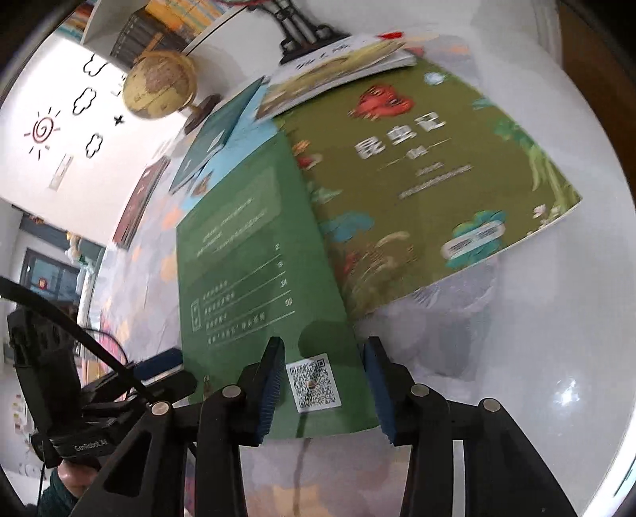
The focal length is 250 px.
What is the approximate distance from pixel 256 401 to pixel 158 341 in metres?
0.24

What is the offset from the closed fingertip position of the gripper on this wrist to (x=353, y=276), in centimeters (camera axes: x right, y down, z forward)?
(1.6, -3.9, 0.4)

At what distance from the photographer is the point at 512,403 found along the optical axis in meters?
0.08

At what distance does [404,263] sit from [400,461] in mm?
106

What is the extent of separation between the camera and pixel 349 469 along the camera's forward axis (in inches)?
4.29

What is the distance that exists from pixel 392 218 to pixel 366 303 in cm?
4.8

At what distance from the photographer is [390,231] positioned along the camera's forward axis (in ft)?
0.42

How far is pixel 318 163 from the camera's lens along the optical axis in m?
0.16

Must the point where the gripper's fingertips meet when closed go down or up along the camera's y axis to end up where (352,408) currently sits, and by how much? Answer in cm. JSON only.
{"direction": "down", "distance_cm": 2.3}

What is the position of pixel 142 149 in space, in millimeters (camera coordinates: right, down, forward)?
(-1128, -832, 1082)

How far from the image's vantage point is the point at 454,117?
0.392 ft

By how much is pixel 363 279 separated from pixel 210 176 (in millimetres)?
222

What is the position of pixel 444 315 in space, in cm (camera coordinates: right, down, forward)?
(6.1, 1.7, 11.1)

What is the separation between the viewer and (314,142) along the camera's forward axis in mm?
166

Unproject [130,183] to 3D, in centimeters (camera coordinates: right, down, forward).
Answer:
(-128.5, -65.7, 119.3)

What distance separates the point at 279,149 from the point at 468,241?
0.16m

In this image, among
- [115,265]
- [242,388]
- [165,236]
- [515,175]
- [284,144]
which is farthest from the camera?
[115,265]

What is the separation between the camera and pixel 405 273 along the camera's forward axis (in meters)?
0.12

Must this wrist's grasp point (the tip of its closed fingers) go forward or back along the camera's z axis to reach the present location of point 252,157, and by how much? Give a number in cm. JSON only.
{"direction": "forward", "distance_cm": 7.2}

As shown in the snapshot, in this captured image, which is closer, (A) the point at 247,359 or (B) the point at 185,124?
(A) the point at 247,359

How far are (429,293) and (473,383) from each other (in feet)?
0.17

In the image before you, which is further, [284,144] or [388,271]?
[284,144]

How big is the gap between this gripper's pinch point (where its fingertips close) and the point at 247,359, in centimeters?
4.7

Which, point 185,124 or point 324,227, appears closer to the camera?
point 324,227

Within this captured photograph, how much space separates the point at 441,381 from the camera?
103mm

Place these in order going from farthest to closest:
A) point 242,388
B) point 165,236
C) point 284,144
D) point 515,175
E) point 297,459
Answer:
point 165,236 > point 284,144 > point 297,459 > point 515,175 > point 242,388

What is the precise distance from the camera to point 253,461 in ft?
0.44
